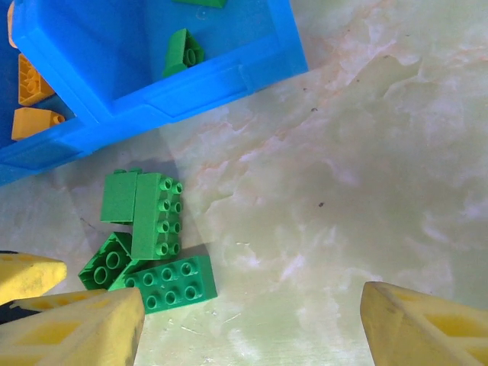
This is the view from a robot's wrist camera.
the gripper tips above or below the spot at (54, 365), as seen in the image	Above.
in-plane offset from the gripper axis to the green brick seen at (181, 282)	47 mm left and 79 mm down.
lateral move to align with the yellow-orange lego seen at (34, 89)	222 mm left.
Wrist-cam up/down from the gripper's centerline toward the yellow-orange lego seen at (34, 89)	Up.
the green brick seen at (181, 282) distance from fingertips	130 mm.
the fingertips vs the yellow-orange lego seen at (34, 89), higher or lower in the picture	Lower.
